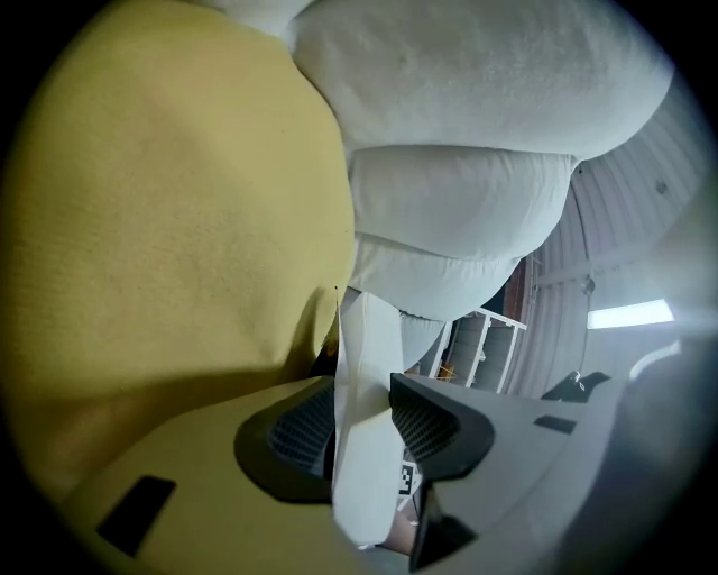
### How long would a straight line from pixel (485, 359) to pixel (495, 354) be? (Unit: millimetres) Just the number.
186

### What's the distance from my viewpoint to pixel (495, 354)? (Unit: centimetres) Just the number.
158.7

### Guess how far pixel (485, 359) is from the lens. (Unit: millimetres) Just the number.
1728

